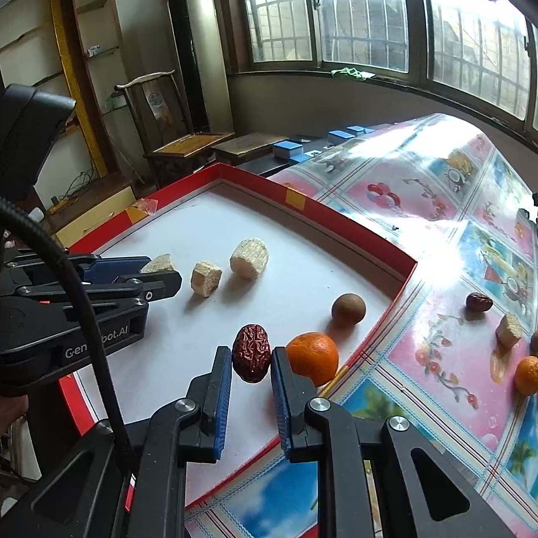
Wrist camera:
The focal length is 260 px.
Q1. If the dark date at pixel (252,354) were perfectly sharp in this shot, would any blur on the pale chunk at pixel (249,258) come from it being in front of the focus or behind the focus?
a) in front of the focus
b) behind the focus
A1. b) behind the focus

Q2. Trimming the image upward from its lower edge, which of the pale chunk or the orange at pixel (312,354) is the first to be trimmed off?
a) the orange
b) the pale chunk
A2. a) the orange

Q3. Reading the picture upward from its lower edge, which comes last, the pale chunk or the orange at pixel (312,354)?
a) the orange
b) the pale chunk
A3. b) the pale chunk

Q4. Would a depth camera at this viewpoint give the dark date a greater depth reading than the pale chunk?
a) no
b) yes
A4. a) no

